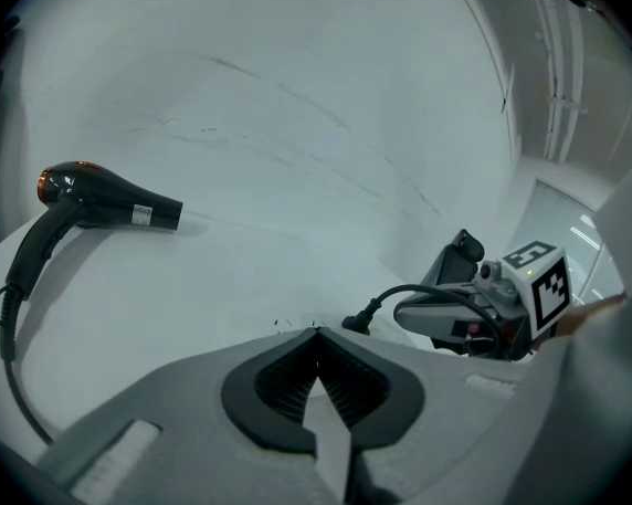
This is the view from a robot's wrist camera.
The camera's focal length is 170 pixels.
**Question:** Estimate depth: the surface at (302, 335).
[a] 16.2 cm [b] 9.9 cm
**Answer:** [b] 9.9 cm

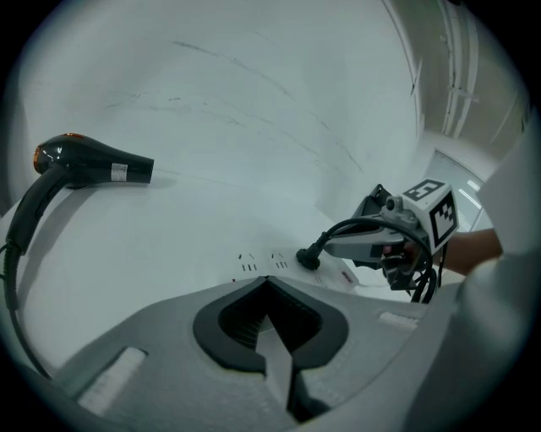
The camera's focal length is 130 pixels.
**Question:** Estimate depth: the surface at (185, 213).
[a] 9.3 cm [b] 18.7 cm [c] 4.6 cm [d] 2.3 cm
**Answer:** [b] 18.7 cm

